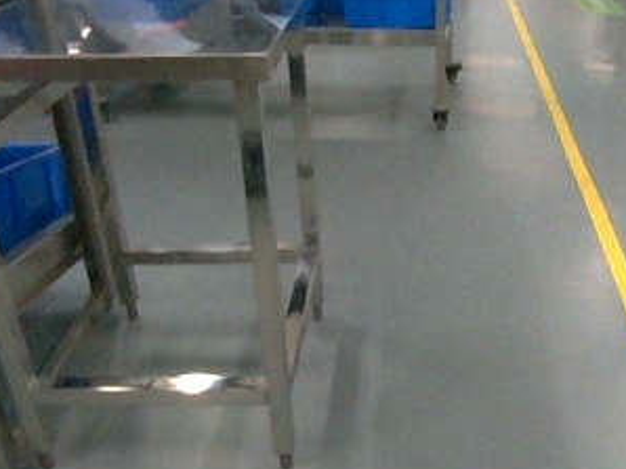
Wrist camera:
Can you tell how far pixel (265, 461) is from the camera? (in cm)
~164.0 cm
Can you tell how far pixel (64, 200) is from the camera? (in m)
~2.245 m
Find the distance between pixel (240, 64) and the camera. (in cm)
~127.7 cm
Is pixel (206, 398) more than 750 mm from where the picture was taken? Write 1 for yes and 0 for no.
1
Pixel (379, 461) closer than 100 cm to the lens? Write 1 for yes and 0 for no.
0
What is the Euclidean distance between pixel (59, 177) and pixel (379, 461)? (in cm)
~111.9 cm
